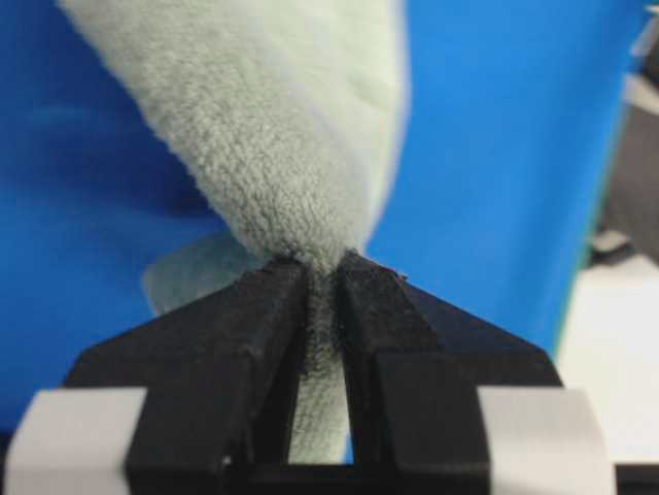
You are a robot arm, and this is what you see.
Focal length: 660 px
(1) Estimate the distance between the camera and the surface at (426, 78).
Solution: Somewhere near 32.5 cm.
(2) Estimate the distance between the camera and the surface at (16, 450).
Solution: Somewhere near 8.7 cm.
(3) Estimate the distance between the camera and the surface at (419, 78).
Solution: Somewhere near 32.5 cm.
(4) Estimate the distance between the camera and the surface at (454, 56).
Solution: Somewhere near 32.7 cm.
